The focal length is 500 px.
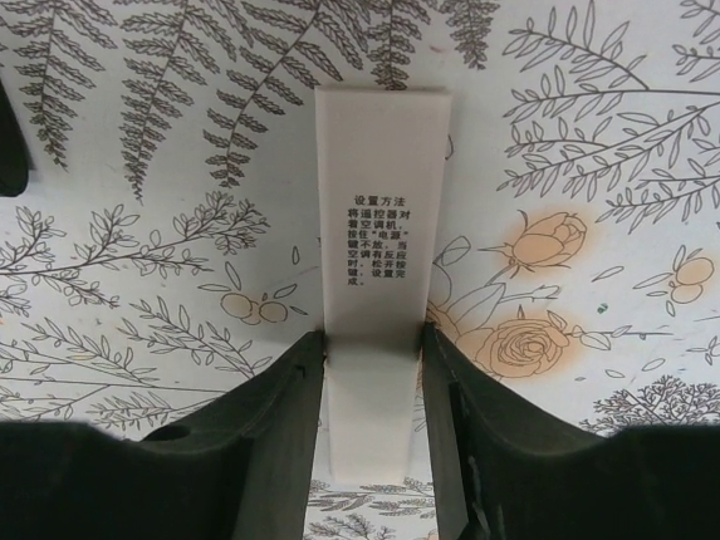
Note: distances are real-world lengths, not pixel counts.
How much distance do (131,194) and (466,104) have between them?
83mm

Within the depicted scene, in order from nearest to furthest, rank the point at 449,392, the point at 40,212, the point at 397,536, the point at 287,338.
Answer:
the point at 449,392
the point at 40,212
the point at 287,338
the point at 397,536

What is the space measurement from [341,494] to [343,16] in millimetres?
179

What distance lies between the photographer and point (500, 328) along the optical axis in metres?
0.147

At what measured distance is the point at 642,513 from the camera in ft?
0.102

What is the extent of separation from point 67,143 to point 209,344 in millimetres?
68

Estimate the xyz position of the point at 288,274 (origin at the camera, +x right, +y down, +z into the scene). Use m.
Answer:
(-0.020, 0.001, 0.136)

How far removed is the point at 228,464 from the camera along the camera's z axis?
0.055m

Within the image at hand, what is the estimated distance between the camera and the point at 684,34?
98 millimetres

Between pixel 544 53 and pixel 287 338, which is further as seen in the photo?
pixel 287 338

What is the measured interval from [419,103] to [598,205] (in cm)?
5.4

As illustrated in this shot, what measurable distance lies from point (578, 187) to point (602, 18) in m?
0.038

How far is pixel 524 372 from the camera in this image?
0.158 metres

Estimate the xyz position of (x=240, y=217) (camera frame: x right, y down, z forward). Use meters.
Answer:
(-0.030, -0.013, 0.126)

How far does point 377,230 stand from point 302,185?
21 mm

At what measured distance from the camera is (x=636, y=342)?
15.0 cm

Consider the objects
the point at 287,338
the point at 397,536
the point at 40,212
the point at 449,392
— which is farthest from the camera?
the point at 397,536

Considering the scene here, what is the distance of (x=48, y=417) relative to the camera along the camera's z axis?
176 millimetres

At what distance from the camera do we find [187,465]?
4.6 cm

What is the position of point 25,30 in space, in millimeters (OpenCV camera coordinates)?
(-67, -48, 101)

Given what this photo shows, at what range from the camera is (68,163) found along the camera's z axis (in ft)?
0.388

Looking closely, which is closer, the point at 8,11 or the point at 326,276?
the point at 8,11

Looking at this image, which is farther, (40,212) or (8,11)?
(40,212)
